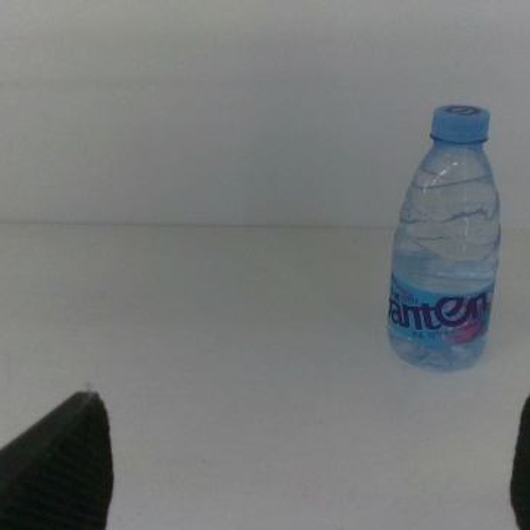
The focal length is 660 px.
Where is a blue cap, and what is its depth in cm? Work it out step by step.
Pixel: (460, 119)
Edge pixels: (433, 123), (488, 123)
Size in pixels = 488 - 433 = 55 px
Physical size ≈ 3.0 cm
Distance from the camera = focal length × physical size / size in pixels = 660 × 3.0 / 55 = 36.0 cm
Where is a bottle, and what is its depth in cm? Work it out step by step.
Pixel: (446, 240)
Edge pixels: (437, 370), (456, 104)
Size in pixels = √((456 - 437)² + (370 - 104)²) = 267 px
Physical size ≈ 17.0 cm
Distance from the camera = focal length × physical size / size in pixels = 660 × 17.0 / 267 = 42.0 cm
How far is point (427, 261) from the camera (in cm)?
41.0
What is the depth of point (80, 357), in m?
0.459
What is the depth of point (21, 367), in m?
0.448
